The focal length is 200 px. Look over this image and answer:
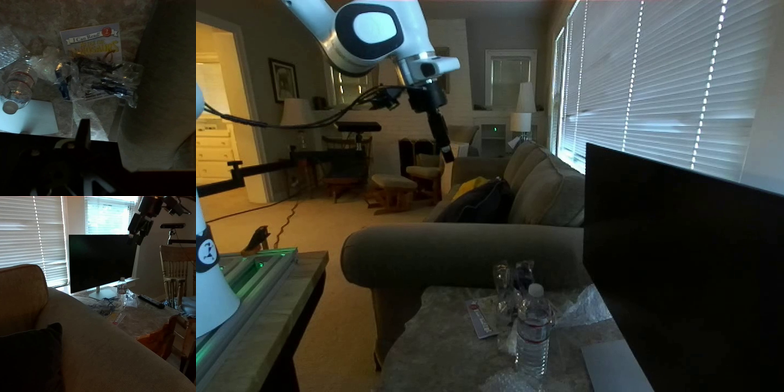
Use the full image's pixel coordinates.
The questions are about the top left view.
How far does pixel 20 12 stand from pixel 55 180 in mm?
486

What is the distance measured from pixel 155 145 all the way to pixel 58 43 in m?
0.402

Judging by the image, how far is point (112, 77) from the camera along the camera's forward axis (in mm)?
548

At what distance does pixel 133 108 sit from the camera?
57.8cm

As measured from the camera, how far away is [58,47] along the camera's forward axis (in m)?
0.547

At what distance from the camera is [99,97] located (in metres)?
0.652

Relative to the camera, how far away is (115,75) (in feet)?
1.782

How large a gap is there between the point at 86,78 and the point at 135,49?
0.165 m

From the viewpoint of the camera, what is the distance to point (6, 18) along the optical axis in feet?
1.649

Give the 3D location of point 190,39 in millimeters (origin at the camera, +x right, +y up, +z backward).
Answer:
(196, 124, -415)

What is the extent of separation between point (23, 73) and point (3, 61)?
4.82 inches

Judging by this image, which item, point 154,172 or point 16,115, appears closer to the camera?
point 154,172

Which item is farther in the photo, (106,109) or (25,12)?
(106,109)

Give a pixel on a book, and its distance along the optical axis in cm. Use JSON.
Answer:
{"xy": [92, 38], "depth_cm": 53.8}

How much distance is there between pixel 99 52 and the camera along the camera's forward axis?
22.14 inches

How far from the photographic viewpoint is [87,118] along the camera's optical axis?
0.680m

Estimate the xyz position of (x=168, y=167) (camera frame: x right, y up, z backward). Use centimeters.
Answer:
(23.2, -22.7, -64.0)

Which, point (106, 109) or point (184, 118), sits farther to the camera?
point (106, 109)
